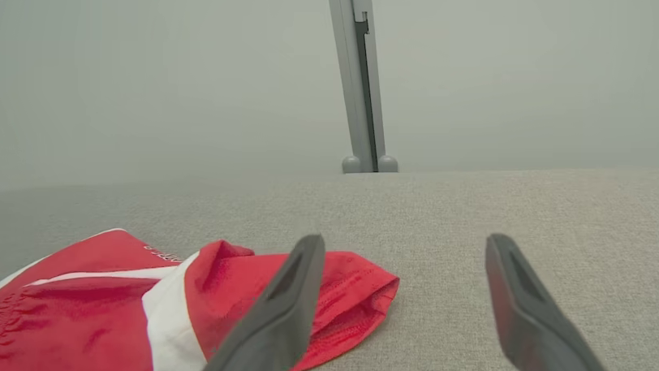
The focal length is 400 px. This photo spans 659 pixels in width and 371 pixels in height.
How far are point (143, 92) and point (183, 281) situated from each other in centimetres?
72.2

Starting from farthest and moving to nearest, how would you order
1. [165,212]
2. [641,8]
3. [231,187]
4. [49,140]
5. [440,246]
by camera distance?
[49,140], [641,8], [231,187], [165,212], [440,246]

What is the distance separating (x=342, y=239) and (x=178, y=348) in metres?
0.17

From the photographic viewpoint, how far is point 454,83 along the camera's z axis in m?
0.70

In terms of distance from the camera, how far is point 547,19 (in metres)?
0.61

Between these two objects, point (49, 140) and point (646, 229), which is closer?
point (646, 229)

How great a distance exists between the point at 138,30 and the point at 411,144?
0.54 metres

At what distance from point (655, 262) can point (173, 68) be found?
817mm

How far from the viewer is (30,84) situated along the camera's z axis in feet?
2.97

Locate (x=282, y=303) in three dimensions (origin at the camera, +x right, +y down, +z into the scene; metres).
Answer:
(-0.009, 0.024, 0.083)

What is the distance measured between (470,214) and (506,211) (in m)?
0.04

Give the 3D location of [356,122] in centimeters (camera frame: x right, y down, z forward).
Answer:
(5.3, -12.1, 79.2)

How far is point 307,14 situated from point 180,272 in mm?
578

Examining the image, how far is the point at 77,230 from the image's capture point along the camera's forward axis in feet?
1.48

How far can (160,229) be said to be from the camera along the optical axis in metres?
0.42

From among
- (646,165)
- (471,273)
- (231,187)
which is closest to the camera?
(471,273)

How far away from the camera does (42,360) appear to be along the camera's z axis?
247 mm

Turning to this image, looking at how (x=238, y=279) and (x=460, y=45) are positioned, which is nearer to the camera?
(x=238, y=279)

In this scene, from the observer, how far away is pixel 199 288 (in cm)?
23.1

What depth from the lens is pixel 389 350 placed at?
0.796ft

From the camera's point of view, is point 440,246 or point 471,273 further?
point 440,246

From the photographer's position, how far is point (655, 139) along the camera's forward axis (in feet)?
2.14

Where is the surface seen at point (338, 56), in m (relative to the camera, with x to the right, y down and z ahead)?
(0.018, -0.228, 0.732)
